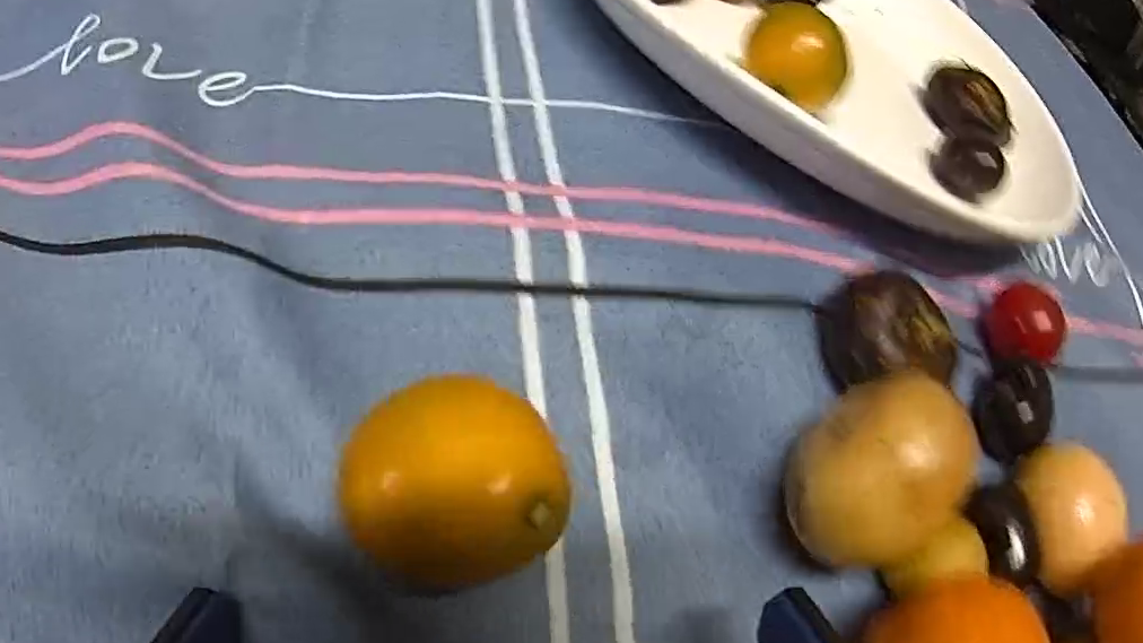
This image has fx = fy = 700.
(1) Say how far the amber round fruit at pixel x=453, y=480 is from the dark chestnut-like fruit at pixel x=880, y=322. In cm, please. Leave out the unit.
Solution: 12.2
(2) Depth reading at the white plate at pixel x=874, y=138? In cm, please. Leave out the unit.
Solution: 22.5
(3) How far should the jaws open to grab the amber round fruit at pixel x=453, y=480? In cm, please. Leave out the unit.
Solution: 3.6
